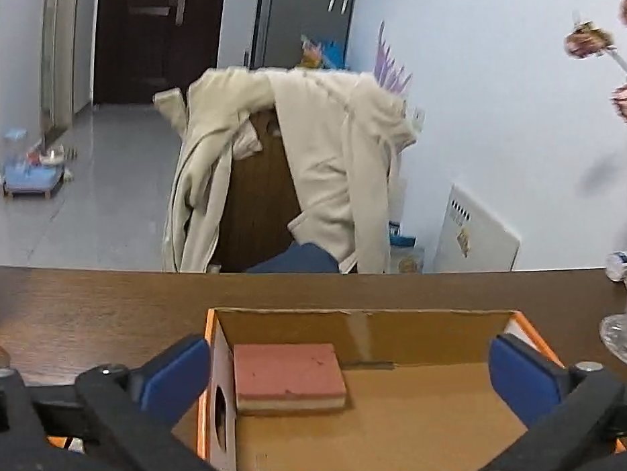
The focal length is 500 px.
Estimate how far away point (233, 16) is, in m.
4.241
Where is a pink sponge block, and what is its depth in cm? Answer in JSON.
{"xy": [286, 378], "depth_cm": 43.6}
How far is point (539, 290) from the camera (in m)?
0.726
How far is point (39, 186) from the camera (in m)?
2.312
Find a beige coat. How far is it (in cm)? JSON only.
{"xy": [300, 174], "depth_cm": 112.7}
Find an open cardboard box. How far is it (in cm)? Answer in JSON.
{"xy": [407, 422], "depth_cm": 44.6}
